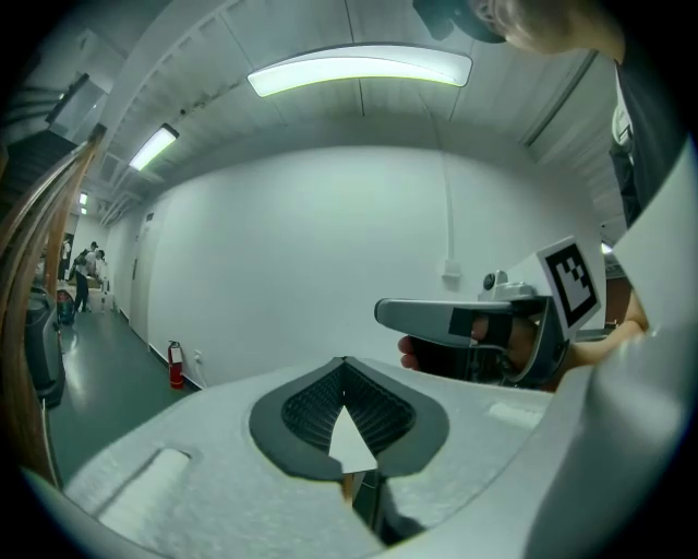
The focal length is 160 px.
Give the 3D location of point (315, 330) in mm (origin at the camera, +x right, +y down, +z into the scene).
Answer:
(-202, 308, 957)

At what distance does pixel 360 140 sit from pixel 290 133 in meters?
0.681

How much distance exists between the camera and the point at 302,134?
1170mm

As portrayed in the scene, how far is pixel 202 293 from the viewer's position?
1.070 meters

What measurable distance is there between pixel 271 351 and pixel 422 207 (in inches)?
54.20

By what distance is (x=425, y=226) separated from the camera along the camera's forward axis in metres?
0.983

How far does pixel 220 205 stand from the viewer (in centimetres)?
116.0

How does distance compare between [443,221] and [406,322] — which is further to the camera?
[443,221]

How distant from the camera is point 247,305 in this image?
3.341ft

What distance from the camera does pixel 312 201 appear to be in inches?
42.29

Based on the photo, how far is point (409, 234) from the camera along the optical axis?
985 millimetres

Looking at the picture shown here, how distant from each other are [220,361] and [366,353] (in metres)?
1.101

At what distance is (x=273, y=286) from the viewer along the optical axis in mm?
1016

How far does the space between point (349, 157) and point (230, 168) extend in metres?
1.162

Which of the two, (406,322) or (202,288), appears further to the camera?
(202,288)

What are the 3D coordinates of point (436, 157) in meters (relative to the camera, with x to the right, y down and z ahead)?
(0.676, -0.940, 1.014)

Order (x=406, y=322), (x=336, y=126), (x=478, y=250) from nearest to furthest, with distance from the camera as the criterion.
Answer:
(x=406, y=322), (x=478, y=250), (x=336, y=126)
